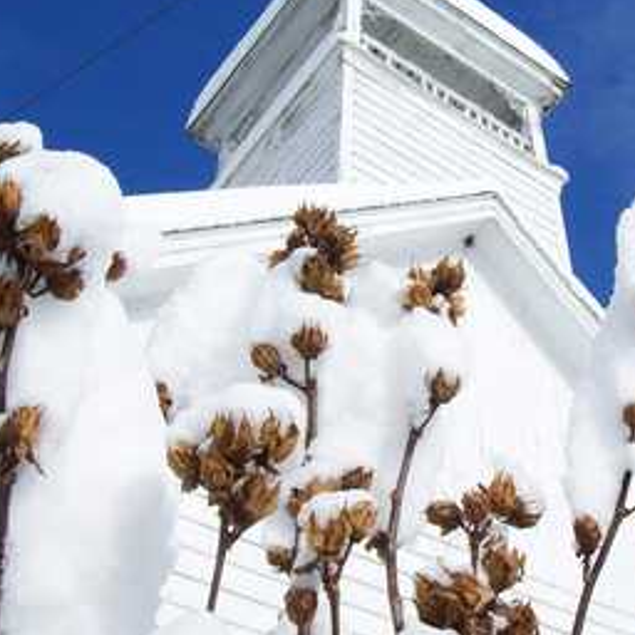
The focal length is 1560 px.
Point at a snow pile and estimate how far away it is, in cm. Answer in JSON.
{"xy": [633, 353], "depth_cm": 79.7}
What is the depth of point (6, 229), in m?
0.725
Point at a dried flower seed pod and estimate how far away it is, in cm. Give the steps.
Location: (18, 440)
Opposite edges: (3, 477), (31, 405)
Apparent span = sqrt((31 - 3)^2 + (477 - 405)^2) = 77 px
True span ≈ 3.5 cm
Distance = focal length * true span / apparent span = 1560 * 3.5 / 77 = 70.9 cm
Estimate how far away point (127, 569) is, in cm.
73.1
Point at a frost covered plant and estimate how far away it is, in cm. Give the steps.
Location: (440, 393)
Opposite edges: (395, 631), (445, 259)
Apparent span = sqrt((445 - 395)^2 + (631 - 259)^2) = 375 px
True span ≈ 19.9 cm
Distance = focal length * true span / apparent span = 1560 * 19.9 / 375 = 82.8 cm
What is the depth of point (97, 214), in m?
0.732
